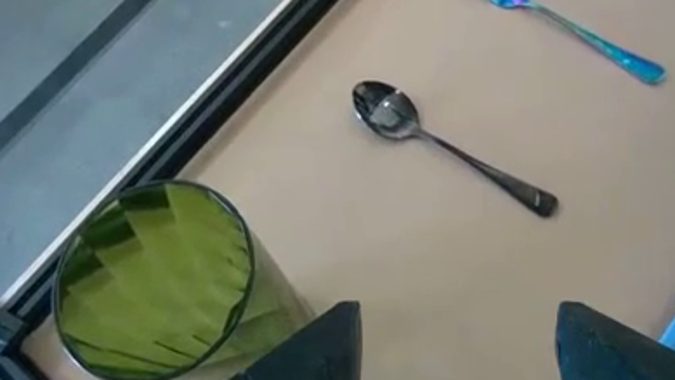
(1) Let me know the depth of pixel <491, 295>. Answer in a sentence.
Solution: Pixel <491, 295> lies at roughly 370 millimeters from the camera.
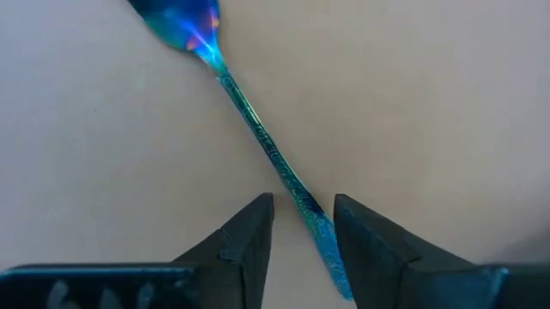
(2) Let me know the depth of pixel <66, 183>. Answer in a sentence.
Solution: Pixel <66, 183> lies at roughly 87 millimeters from the camera.
